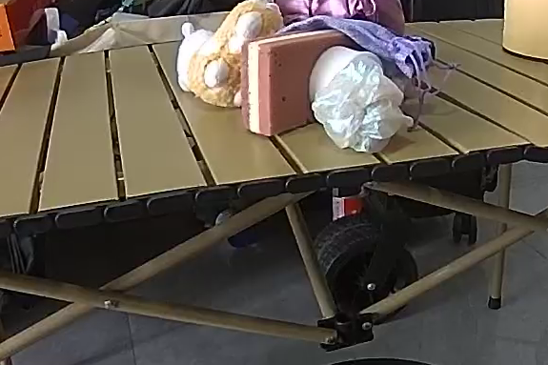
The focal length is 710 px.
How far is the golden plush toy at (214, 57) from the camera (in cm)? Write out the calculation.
Real span ~ 9.3 cm
Edges: (194, 94), (246, 1)
Apparent span = sqrt((246 - 194)**2 + (94 - 1)**2) = 107 px
Depth = focal length * real span / apparent span = 710 * 9.3 / 107 = 61.7 cm
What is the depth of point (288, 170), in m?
0.488
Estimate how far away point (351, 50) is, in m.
0.559
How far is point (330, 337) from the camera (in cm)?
62.9
